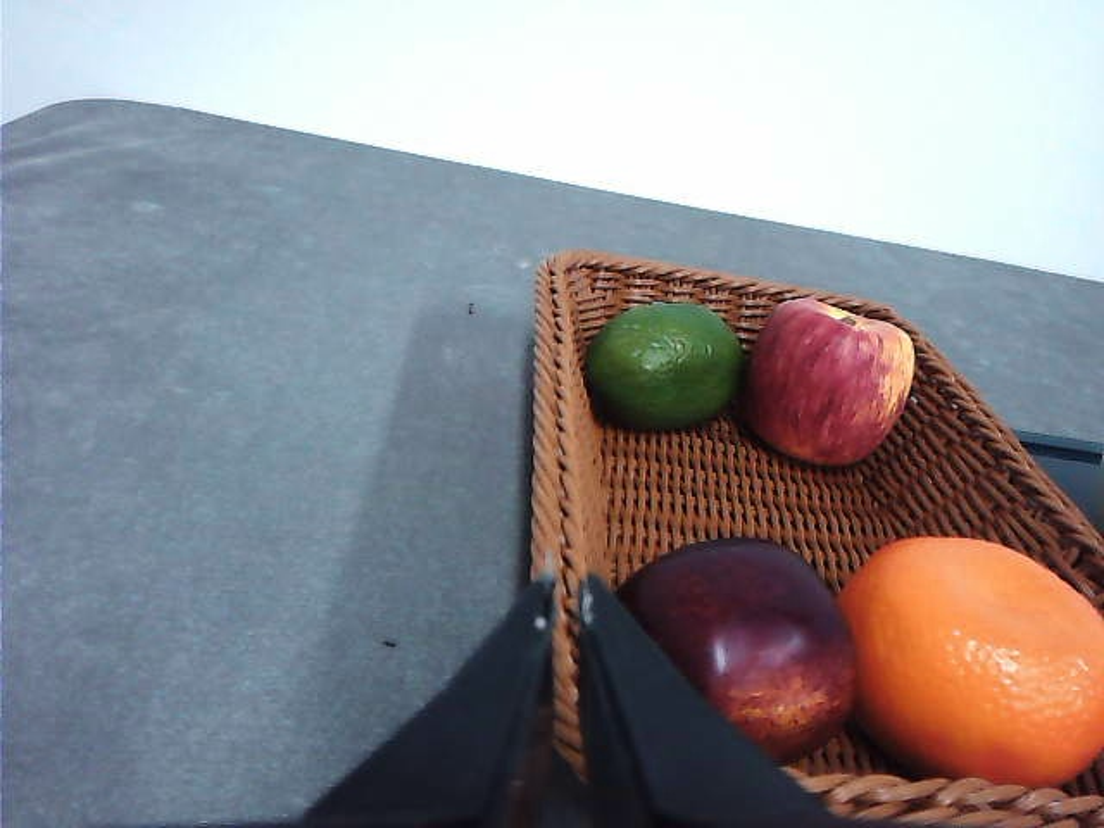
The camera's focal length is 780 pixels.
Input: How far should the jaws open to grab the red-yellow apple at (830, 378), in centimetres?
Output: 6.8cm
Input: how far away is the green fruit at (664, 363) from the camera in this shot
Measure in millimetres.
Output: 335mm
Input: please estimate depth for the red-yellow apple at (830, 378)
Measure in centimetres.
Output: 33.1cm
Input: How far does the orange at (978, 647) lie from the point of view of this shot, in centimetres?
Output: 20.9cm
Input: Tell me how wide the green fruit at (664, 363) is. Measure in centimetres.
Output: 7.1cm
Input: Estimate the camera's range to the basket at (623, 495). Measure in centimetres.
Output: 32.5cm
